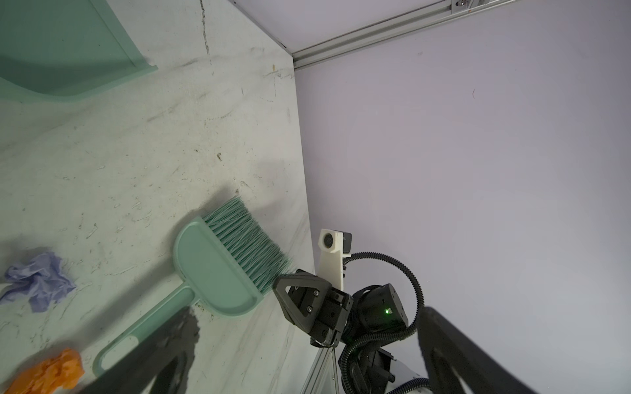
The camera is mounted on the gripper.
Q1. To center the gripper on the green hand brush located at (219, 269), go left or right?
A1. Going by the photo, left.

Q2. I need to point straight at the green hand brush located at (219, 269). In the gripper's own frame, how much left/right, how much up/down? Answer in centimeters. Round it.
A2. The gripper should go 11 centimeters to the left and 11 centimeters down.

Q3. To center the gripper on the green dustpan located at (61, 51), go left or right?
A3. Going by the photo, left.

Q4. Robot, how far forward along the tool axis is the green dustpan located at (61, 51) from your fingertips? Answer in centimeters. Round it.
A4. Looks like 14 centimeters.

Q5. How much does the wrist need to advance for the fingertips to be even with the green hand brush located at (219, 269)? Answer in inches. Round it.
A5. Approximately 6 inches.

